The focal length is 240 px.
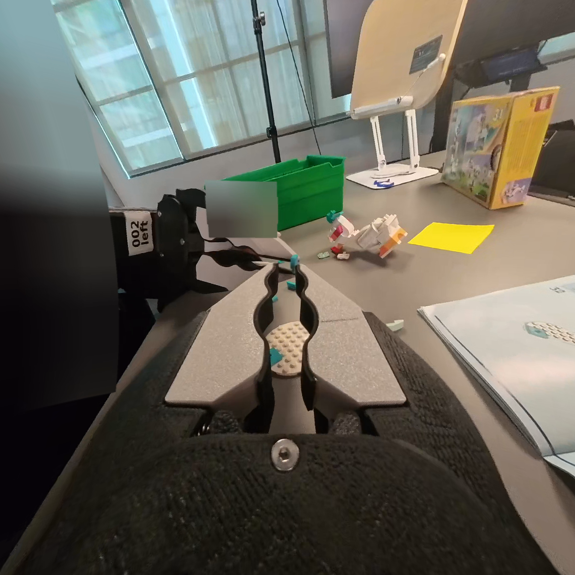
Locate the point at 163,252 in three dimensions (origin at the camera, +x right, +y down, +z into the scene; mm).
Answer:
(-123, -35, 240)

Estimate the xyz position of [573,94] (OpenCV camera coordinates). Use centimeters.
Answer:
(288.5, -195.3, 243.7)

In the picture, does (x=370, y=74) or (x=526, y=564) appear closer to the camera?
(x=526, y=564)

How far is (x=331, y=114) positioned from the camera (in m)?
2.554

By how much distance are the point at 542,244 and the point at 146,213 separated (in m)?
0.425

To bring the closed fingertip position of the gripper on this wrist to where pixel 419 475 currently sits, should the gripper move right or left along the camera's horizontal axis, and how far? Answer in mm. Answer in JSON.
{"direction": "right", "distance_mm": 26}

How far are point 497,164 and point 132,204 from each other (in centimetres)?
347.0

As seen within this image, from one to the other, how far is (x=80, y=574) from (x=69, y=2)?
377.4 cm

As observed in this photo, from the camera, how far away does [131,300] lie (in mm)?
363

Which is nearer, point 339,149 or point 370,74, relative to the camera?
point 370,74

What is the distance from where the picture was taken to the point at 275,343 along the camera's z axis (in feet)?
0.772

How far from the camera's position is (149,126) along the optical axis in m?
2.604

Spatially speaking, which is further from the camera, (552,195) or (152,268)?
(552,195)

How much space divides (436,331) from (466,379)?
0.151 ft

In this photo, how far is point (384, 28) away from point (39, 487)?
3.121 ft

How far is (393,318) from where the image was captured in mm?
232

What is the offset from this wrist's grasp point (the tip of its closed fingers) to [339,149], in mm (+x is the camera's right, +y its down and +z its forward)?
(577, -1520, 2523)

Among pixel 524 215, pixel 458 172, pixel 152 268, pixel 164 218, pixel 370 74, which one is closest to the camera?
pixel 164 218

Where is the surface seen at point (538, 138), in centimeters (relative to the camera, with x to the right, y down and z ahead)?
(32.8, -19.4, 31.5)

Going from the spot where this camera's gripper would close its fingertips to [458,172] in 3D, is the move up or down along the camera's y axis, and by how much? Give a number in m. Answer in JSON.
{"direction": "up", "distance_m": 0.199}

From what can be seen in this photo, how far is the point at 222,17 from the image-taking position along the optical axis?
2.172 meters

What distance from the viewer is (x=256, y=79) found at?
2.406 meters

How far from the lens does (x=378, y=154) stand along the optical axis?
706 mm

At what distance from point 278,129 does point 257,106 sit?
29.5 cm

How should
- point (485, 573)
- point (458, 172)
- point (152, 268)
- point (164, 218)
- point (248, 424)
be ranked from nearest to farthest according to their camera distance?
1. point (485, 573)
2. point (248, 424)
3. point (164, 218)
4. point (152, 268)
5. point (458, 172)

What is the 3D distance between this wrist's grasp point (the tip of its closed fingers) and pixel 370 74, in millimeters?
729

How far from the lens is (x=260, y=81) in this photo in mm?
2417
